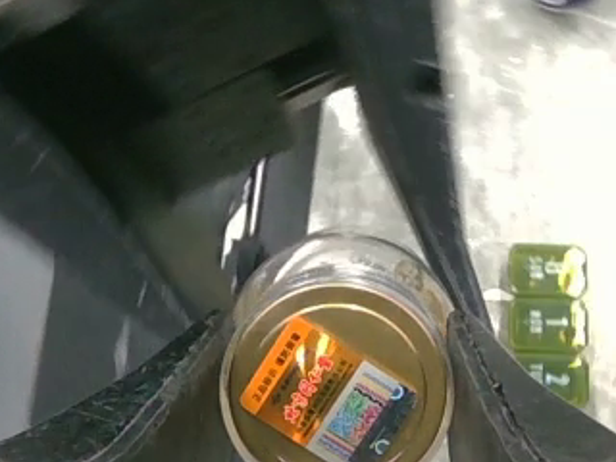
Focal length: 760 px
What depth does the camera see the lid located at 335,395 at?
approx. 12.7 centimetres
At what distance from the camera does the spot at pixel 251,343 appear?
approx. 12.9 centimetres
Quick one: depth of the spot at pixel 310,436?
approx. 12.8 centimetres
Next: depth of the pill strip located at 545,326 minus depth of the spot at pixel 176,141.
approx. 20.6 centimetres
Can you tell me which is farther away, the spot at pixel 153,104 or the spot at pixel 89,364?
the spot at pixel 89,364
Quick sanity check: the spot at pixel 453,364 more than 19 centimetres out from the camera? Reply YES or NO.
NO
What's the depth of the spot at pixel 131,391 in this frame?
approx. 10.4 centimetres
